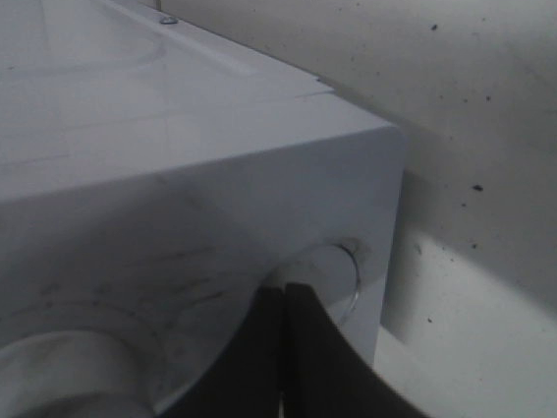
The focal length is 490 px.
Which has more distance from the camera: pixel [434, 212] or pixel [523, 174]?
Pixel [434, 212].
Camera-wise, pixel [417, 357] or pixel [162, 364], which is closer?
Pixel [162, 364].
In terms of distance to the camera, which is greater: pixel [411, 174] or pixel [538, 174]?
Pixel [411, 174].
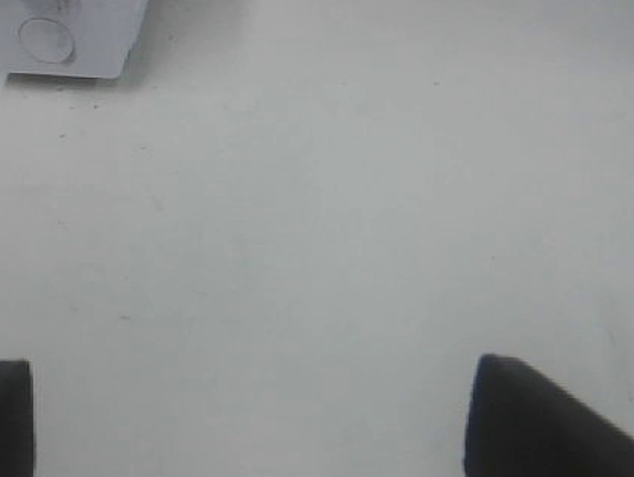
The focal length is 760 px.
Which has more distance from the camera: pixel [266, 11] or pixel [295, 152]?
Pixel [266, 11].
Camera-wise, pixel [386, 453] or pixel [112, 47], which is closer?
Pixel [386, 453].
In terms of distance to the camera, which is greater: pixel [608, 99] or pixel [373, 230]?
Pixel [608, 99].
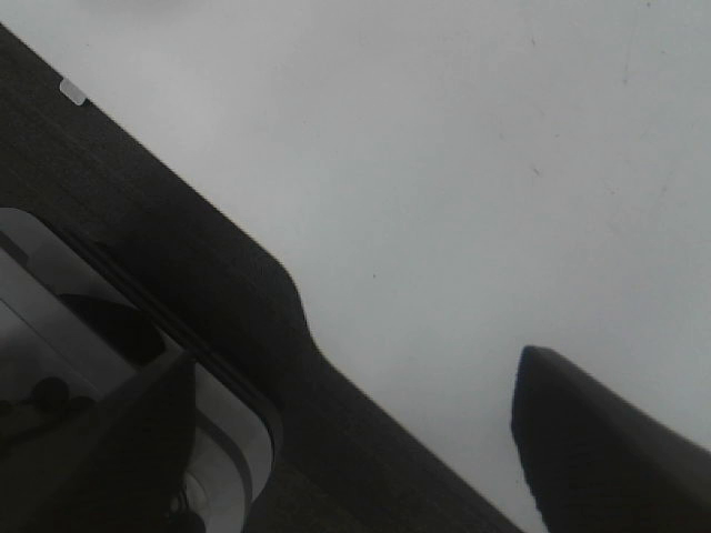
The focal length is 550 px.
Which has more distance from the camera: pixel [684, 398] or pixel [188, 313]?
Pixel [188, 313].
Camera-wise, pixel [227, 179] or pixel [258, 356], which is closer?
Pixel [227, 179].
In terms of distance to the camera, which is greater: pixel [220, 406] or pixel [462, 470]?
Pixel [220, 406].
